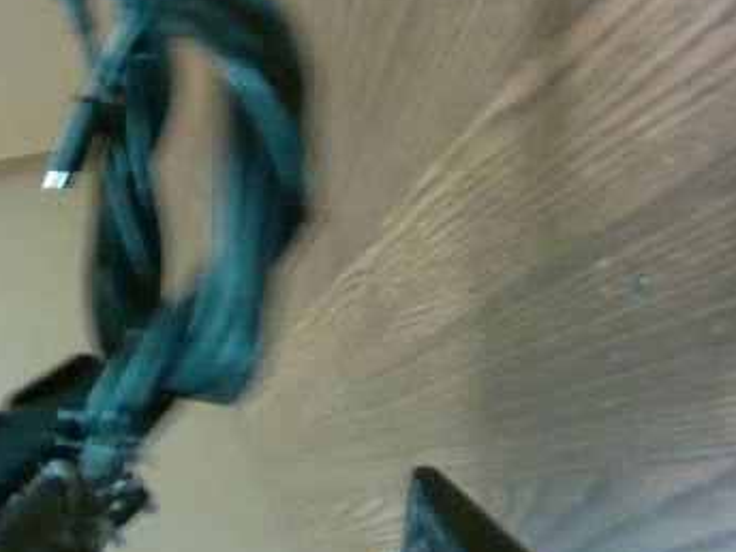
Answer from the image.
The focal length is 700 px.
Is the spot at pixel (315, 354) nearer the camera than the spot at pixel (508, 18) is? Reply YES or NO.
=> NO
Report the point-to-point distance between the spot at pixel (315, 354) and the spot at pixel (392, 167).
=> 24.8 cm
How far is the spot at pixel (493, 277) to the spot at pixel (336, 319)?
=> 21.3 cm
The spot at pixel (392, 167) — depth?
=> 40.5 cm
